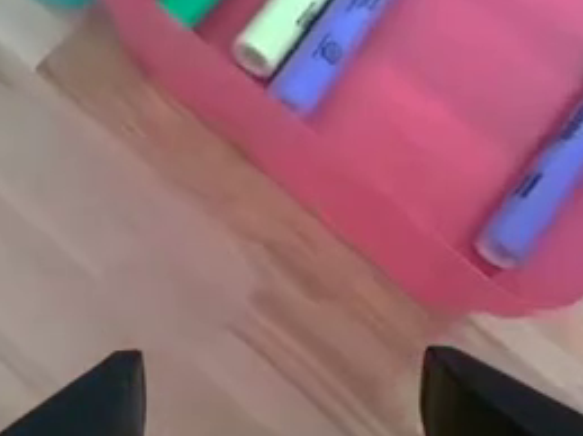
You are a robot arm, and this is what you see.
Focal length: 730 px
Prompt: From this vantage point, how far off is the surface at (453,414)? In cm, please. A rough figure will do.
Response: 9 centimetres

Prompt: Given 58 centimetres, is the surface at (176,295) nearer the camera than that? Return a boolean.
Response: true

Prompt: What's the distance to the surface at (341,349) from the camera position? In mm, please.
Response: 254 millimetres

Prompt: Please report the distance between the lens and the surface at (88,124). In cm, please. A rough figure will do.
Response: 26 centimetres

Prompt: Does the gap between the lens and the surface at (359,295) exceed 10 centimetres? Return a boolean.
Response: true

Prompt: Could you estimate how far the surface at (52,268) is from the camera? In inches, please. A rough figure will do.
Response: 10 inches

